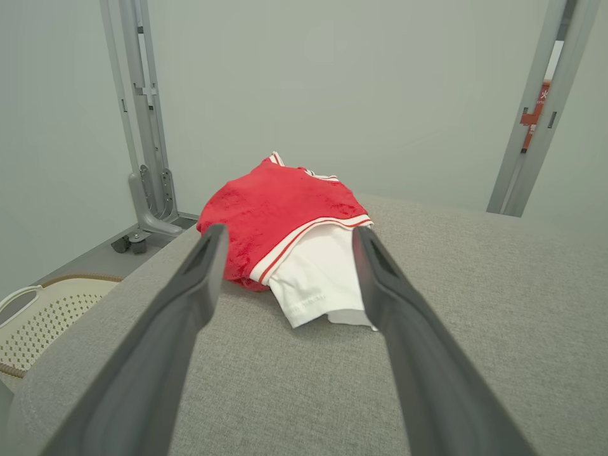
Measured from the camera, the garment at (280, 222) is 0.320 metres away.
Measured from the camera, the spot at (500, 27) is 0.642 metres away.
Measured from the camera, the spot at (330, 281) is 0.274 metres away.
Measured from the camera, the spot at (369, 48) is 0.724 metres away.
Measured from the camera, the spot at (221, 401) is 0.226 metres away.
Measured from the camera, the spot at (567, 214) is 0.756 metres away.
